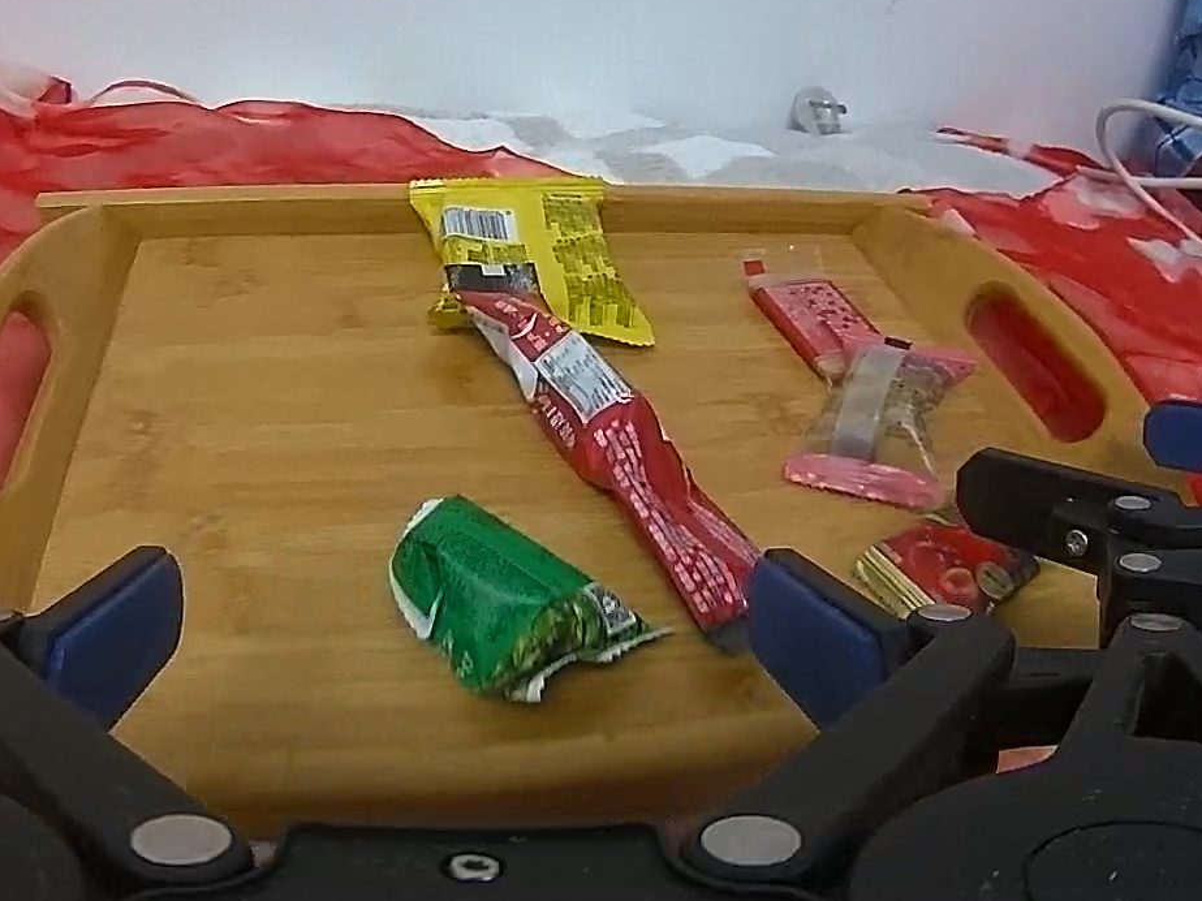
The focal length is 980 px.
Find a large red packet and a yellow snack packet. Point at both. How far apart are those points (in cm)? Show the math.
Large red packet: at (604, 427), depth: about 26.3 cm
Yellow snack packet: at (503, 233), depth: about 34.3 cm
Difference across the image: about 6.5 cm
Depth difference = 34.3 - 26.3 = 8.0 cm
Total distance = sqrt(difference across the image^2 + depth difference^2) = sqrt(6.5^2 + 8.0^2) = 10.3 cm
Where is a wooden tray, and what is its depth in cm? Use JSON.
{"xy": [250, 399], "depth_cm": 29.1}
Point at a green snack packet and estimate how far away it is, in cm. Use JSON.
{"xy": [481, 593], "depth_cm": 20.5}
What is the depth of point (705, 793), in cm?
18.0
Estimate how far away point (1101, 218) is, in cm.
51.1
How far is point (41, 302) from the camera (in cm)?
29.6
